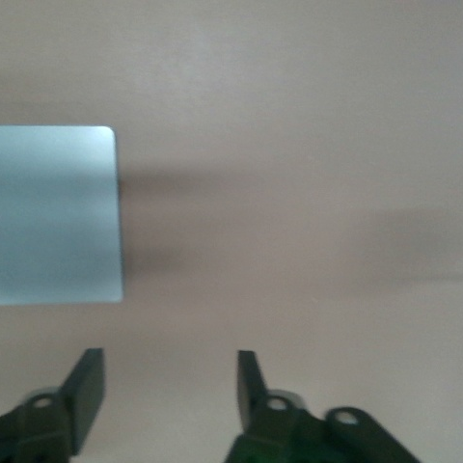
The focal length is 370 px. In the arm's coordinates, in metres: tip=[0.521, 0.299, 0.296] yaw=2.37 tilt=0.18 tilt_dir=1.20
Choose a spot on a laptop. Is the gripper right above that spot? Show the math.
Laptop: pixel (2, 217)
Going straight down, the gripper lands at: (168, 215)
Gap right in the image ≈ -0.188 m
Gap up in the image ≈ 0.005 m
Image right, in the arm's axes = (cos(yaw), sin(yaw)) = (cos(2.37), sin(2.37)) = (-0.717, 0.697)
Image up, in the arm's axes = (-sin(yaw), cos(yaw)) = (-0.697, -0.717)
Move = gap right · image right + gap up · image up = -0.188 · (-0.717, 0.697) + 0.005 · (-0.697, -0.717) = (0.131, -0.135) m
New position = tip + move = (0.521, 0.299) + (0.131, -0.135) = (0.652, 0.164) m
Distance to move = √(0.131² + (-0.135)²) = 0.188 m
Lined up (within 0.02 m)? 0.188 ≥ 0.02, so no
